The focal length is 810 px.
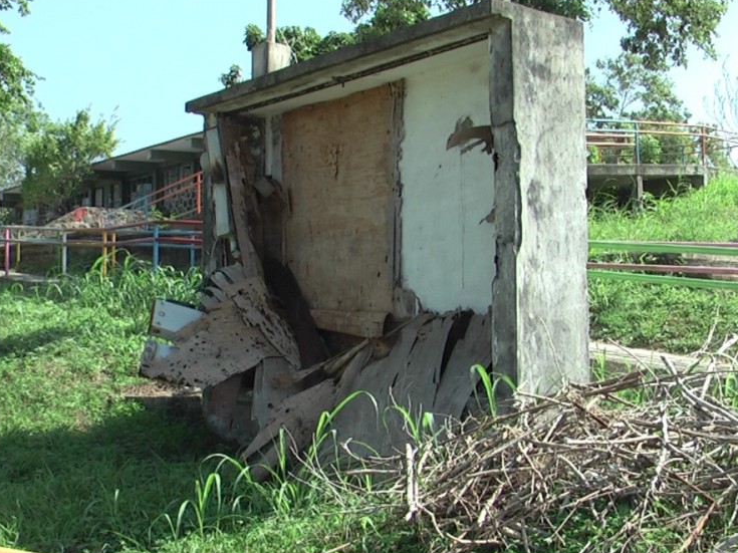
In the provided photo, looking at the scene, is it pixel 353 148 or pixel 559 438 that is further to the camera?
pixel 353 148

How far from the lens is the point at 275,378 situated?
21.3ft

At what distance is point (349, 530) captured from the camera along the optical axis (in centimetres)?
383

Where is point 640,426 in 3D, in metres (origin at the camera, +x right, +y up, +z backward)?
(1.15, -0.64, -3.43)

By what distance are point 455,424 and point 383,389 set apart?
3.21 ft

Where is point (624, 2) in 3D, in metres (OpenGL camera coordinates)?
(5.15, 5.54, -16.27)

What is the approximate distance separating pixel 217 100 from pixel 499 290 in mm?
3676

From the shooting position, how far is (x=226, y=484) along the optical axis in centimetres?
533

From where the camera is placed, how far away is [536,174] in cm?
464

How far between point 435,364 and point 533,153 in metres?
1.55

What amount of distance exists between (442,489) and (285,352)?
3327mm

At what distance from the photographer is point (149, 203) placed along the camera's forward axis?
25929 mm

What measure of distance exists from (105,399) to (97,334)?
191 cm

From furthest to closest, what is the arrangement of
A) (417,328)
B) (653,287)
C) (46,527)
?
(653,287)
(417,328)
(46,527)

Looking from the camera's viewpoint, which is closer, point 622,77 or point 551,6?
point 551,6

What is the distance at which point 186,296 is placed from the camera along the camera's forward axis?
10.4 m

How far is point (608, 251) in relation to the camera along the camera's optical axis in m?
9.59

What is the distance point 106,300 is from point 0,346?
2.05 metres

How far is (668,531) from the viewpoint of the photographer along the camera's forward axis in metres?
3.14

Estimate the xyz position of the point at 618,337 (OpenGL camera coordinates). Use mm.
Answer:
(2515, -619, -8152)

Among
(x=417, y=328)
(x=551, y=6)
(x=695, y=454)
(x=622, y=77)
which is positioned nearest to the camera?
(x=695, y=454)

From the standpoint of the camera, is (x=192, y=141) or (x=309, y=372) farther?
(x=192, y=141)

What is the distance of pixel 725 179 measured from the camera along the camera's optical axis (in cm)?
1736
